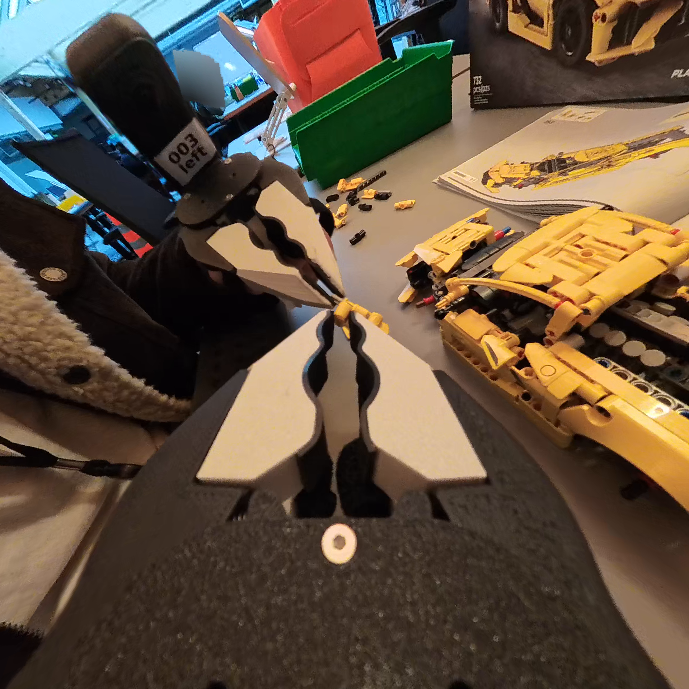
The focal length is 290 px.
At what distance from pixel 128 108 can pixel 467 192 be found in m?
0.330

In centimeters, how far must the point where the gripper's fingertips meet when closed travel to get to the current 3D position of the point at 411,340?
10.8

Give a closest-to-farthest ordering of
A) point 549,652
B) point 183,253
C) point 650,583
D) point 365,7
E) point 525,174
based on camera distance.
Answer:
point 549,652, point 650,583, point 183,253, point 525,174, point 365,7

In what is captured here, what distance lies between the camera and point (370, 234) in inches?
14.98

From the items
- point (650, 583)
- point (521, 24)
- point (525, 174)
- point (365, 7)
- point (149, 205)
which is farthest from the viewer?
point (149, 205)

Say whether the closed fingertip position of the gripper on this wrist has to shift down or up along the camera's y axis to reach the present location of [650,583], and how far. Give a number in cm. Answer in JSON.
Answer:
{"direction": "down", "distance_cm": 11.1}

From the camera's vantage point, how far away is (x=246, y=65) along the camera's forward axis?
12.543 feet

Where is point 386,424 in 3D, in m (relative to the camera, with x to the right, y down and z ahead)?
(0.011, 0.021, 0.077)

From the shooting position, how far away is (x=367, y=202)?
0.447m

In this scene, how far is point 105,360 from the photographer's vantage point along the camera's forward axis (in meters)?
0.216

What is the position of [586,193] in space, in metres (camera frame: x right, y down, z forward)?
(0.194, -0.121, 0.232)

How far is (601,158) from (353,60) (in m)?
0.921

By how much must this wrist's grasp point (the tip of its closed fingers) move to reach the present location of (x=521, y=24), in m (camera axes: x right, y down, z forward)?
(0.236, -0.410, 0.232)

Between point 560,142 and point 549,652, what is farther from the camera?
point 560,142

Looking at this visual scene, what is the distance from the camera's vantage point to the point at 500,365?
154 millimetres

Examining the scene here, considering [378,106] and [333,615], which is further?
[378,106]

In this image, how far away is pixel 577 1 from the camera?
1.077 ft

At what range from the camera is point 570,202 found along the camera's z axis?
0.234 meters

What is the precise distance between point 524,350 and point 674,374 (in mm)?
58

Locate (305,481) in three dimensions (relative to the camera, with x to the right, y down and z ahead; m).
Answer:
(-0.010, 0.035, 0.073)

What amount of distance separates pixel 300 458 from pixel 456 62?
3.522 feet

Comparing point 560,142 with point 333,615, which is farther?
point 560,142

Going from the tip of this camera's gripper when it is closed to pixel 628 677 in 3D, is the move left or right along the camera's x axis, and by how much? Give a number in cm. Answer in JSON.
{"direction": "right", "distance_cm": 4.0}

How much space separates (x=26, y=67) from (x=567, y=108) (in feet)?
24.041

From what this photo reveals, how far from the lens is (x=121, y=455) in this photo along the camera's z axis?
245 millimetres

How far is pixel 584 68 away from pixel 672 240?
0.392m

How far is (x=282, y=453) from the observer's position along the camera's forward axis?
0.069 metres
